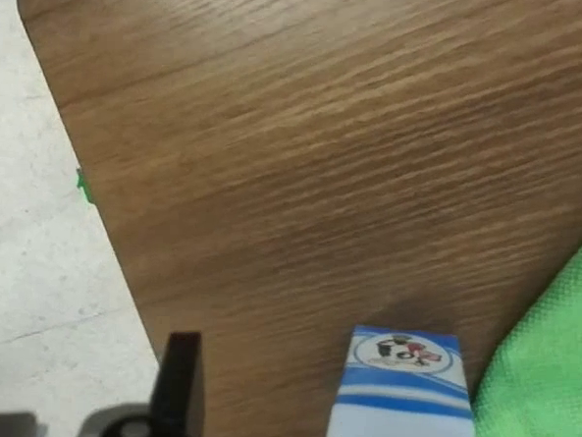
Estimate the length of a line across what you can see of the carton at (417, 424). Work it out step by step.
Physical size ≈ 3.7 cm
Edges: (328, 424), (472, 424)
Apparent size = 472 − 328 = 144 px
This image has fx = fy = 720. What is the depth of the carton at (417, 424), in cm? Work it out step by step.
Depth = focal length × physical size / apparent size = 720 × 3.7 / 144 = 18.5 cm
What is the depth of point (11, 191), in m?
1.02
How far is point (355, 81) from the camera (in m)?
0.25
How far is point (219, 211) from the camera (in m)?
0.27
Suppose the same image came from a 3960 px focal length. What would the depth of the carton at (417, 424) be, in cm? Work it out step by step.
Depth = focal length × physical size / apparent size = 3960 × 3.7 / 144 = 101.8 cm
